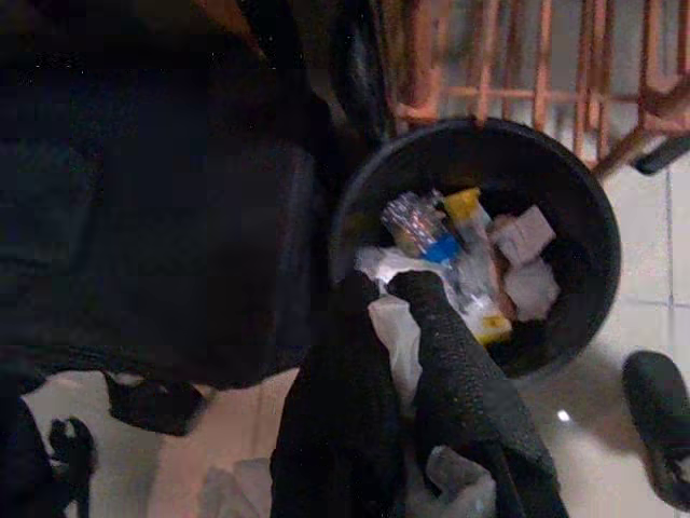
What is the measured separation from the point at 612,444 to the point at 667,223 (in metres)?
0.31

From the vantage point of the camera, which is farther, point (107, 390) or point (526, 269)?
point (107, 390)

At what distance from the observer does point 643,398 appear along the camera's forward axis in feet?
1.84

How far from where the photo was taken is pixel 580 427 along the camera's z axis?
0.57 meters

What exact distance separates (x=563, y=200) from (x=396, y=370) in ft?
1.48

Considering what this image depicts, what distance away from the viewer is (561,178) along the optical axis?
1.445 feet

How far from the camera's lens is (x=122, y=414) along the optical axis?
2.153 ft

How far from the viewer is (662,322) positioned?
1.914 ft

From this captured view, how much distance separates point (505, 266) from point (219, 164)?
335 millimetres

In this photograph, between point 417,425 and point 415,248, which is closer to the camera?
point 417,425

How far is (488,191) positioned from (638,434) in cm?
36.9

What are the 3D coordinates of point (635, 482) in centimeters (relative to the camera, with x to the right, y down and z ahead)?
(35.6, 28.5, 54.6)

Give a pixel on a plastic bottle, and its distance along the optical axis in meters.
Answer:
(421, 229), 0.497 meters

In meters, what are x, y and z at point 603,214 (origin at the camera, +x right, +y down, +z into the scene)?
(0.231, -0.039, 0.401)

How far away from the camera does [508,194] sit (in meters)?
0.53

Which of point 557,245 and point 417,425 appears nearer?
point 417,425

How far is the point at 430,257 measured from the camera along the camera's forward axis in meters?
0.50

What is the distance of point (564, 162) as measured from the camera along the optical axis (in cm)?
41.8
